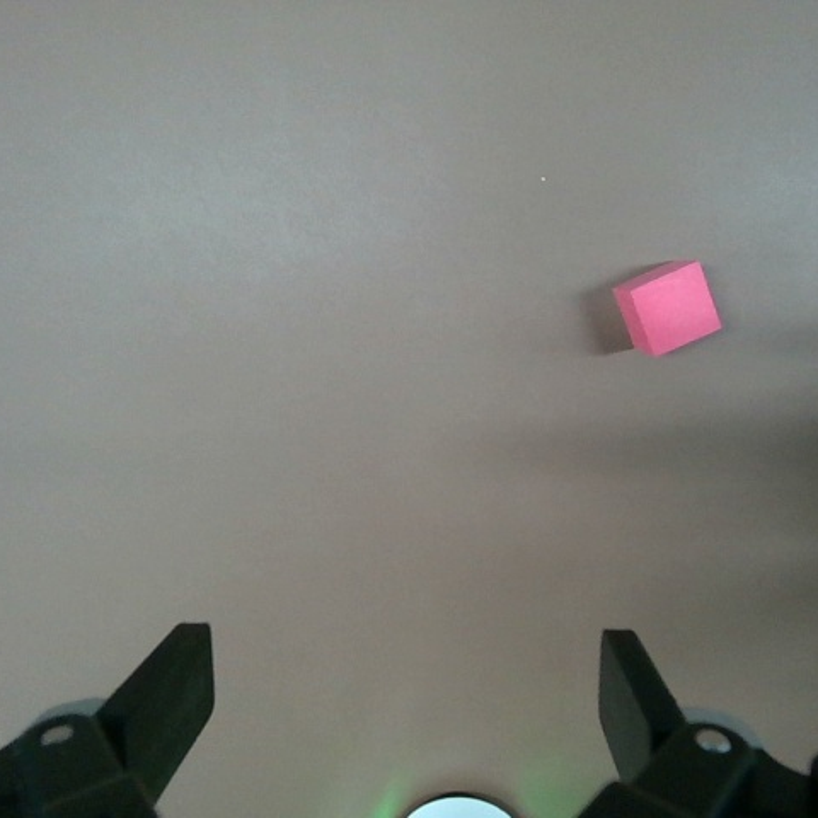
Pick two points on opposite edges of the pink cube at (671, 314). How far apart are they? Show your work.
Physical size ≈ 6.5 cm
Edge pixels: (653, 270), (683, 344)
Apparent size = sqrt((683 - 653)^2 + (344 - 270)^2) = 80 px
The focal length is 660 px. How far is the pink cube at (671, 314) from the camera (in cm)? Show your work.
Depth = focal length * physical size / apparent size = 660 * 6.5 / 80 = 53.6 cm
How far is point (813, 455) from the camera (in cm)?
62.1
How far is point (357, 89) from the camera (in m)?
0.555
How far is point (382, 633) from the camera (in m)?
0.669
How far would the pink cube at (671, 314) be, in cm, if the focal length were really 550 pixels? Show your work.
Depth = focal length * physical size / apparent size = 550 * 6.5 / 80 = 44.7 cm
